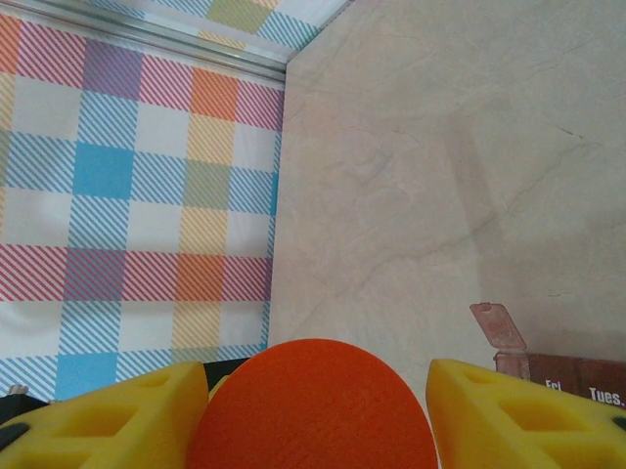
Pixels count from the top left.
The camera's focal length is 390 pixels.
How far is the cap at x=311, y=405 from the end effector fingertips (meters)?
0.011
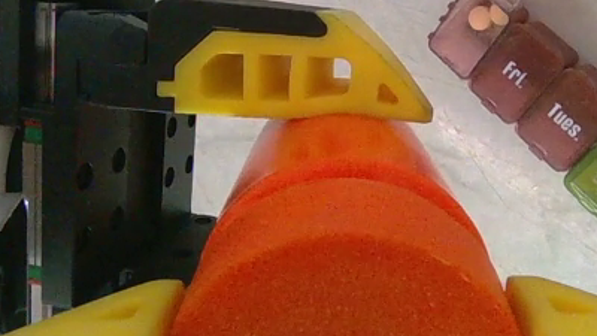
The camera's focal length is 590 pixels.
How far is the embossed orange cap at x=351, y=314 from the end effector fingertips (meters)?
0.020
